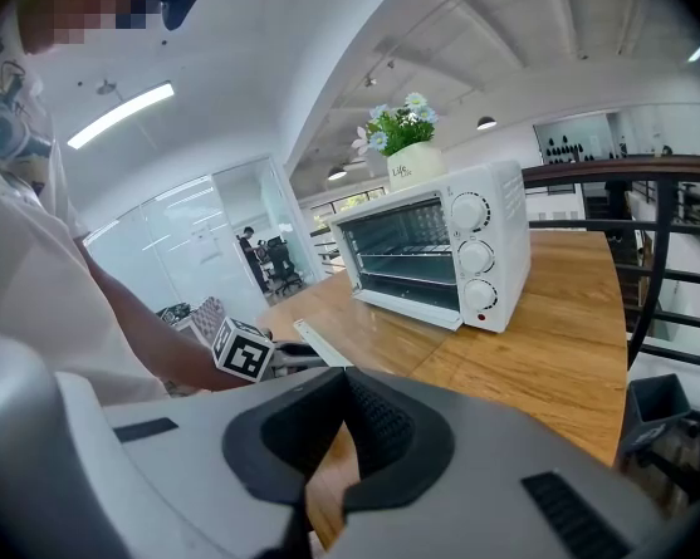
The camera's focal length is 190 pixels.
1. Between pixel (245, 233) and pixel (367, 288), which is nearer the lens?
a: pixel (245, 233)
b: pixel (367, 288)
b
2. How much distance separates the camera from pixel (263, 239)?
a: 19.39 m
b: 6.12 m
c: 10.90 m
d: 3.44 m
d
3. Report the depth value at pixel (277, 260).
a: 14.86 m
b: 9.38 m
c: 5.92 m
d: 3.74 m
d
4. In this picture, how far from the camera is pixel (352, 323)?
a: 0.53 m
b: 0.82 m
a
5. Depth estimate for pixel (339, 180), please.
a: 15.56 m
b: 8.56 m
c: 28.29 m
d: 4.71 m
d
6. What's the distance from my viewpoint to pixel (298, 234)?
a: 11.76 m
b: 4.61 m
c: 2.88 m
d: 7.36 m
c
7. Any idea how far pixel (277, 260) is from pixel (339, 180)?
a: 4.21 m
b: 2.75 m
b
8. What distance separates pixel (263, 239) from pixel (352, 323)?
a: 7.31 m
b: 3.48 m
b
